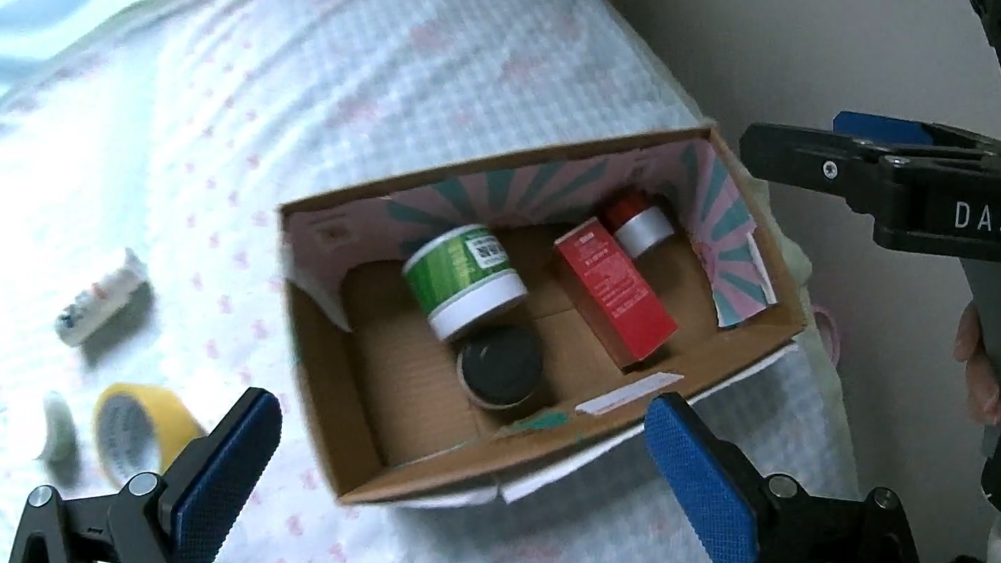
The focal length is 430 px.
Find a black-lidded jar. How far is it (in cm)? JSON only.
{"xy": [500, 363], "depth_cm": 25.5}
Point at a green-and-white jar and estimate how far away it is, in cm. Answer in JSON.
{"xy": [466, 280], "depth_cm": 25.1}
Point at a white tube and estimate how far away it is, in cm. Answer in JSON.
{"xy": [101, 297], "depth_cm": 26.3}
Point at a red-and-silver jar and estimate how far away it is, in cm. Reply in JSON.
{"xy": [636, 224], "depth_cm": 28.5}
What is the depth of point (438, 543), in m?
0.252
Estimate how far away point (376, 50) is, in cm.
40.1
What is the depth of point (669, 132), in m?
0.256
